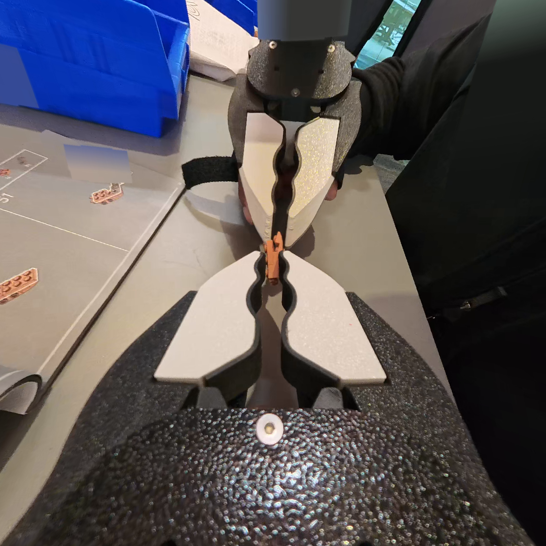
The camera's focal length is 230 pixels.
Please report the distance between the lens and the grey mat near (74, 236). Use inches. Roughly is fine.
about 6 in
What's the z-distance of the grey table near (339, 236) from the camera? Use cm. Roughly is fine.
about 26 cm
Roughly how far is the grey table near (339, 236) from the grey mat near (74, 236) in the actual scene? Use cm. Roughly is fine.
about 24 cm
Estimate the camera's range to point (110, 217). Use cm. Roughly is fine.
about 18 cm
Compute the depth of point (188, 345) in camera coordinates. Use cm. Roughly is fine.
about 7 cm
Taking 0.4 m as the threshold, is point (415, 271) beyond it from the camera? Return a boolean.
false
